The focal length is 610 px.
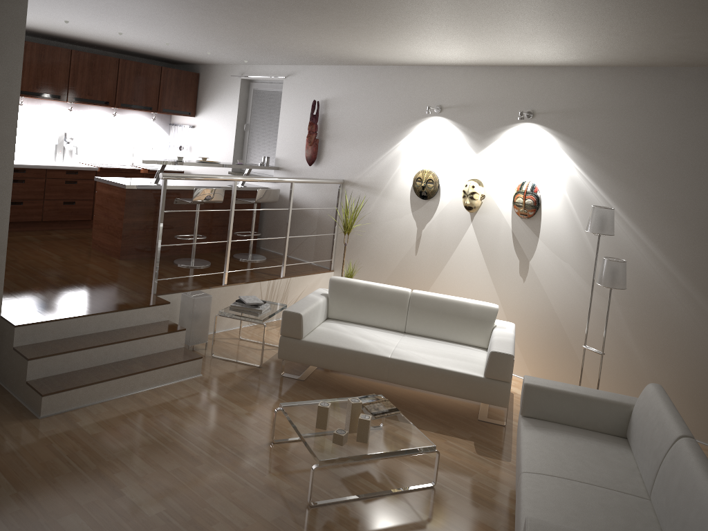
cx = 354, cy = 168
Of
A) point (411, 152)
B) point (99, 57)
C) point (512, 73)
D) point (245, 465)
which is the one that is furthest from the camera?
point (99, 57)

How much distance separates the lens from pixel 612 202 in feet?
16.3

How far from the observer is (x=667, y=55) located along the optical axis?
170 inches

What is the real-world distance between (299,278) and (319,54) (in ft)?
7.86

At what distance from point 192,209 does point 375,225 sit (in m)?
2.10

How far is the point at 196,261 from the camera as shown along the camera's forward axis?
257 inches

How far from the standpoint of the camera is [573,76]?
17.2ft

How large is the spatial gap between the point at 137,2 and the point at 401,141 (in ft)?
9.77

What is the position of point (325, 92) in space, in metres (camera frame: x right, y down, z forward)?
(-0.34, -0.90, 7.13)

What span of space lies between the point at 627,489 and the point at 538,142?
10.0 ft

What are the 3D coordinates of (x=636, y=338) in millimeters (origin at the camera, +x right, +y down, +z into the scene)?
(2252, 1354, 4827)

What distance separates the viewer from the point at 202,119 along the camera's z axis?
868 cm

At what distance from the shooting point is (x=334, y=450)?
10.9 ft

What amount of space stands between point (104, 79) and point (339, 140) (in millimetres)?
3191

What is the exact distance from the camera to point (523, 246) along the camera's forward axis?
5.47m

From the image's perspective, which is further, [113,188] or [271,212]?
[271,212]

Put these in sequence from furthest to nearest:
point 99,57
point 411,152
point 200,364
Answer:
1. point 99,57
2. point 411,152
3. point 200,364

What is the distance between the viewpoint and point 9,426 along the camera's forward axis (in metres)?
3.66

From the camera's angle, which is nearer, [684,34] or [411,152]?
[684,34]

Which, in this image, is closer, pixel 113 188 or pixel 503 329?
pixel 503 329

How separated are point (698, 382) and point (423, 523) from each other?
262 cm

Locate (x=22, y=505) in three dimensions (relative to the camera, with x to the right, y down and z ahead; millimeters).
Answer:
(-1619, 1647, 2957)

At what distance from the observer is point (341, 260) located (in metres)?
6.87
